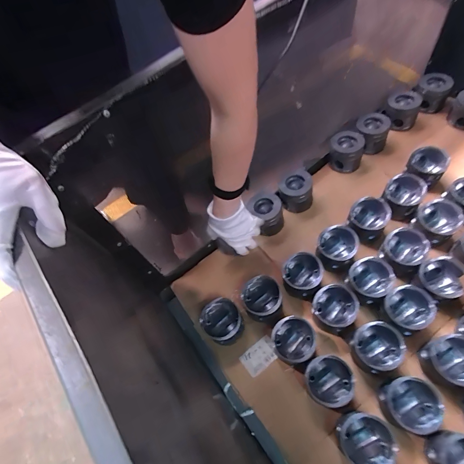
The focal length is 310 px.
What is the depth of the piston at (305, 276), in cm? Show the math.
Edges: (303, 252), (303, 300)
True size ≈ 10.8 cm
Apparent size = 300 - 252 = 48 px
Depth = focal length × true size / apparent size = 310 × 10.8 / 48 = 69.8 cm
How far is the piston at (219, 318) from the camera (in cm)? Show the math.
Edges: (206, 304), (239, 337)
True size ≈ 10.2 cm
Apparent size = √((239 - 206)² + (337 - 304)²) = 47 px
Depth = focal length × true size / apparent size = 310 × 10.2 / 47 = 67.3 cm
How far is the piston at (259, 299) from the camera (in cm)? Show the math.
Edges: (262, 275), (262, 322)
True size ≈ 10.6 cm
Apparent size = 322 - 275 = 47 px
Depth = focal length × true size / apparent size = 310 × 10.6 / 47 = 69.9 cm
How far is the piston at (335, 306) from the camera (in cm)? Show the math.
Edges: (335, 284), (335, 335)
True size ≈ 10.7 cm
Apparent size = 335 - 284 = 51 px
Depth = focal length × true size / apparent size = 310 × 10.7 / 51 = 65.0 cm
